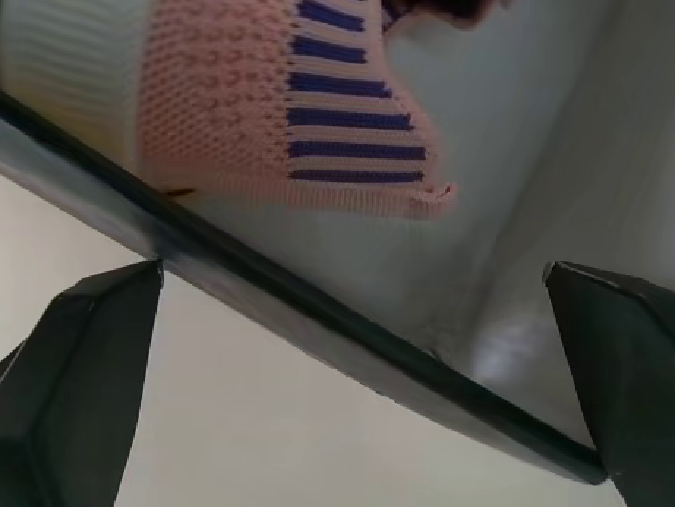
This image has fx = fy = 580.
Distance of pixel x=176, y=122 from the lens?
9.2 cm
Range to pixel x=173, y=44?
8.8 cm
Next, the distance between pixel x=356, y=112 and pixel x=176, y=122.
3.1 cm
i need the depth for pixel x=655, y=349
7.5 cm
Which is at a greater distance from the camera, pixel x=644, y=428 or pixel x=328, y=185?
pixel x=328, y=185
